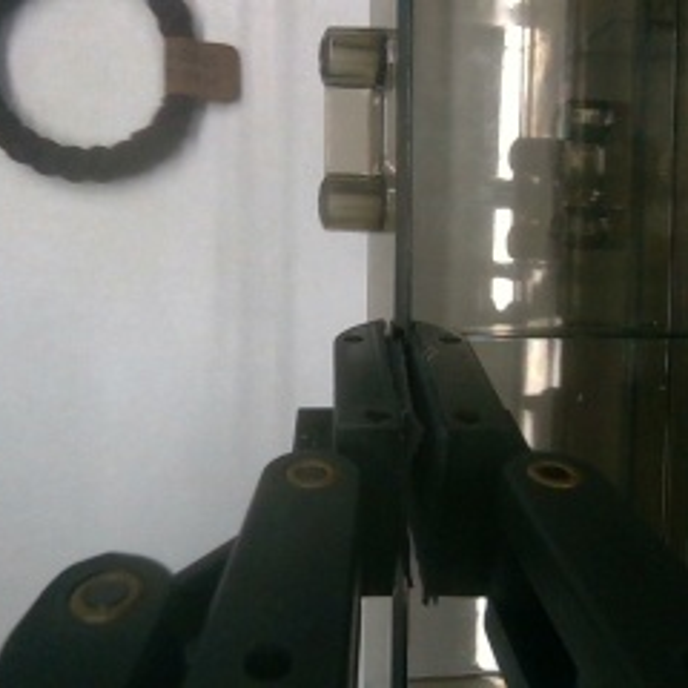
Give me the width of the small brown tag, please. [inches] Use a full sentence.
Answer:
Edge to edge, the small brown tag spans 0.7in.
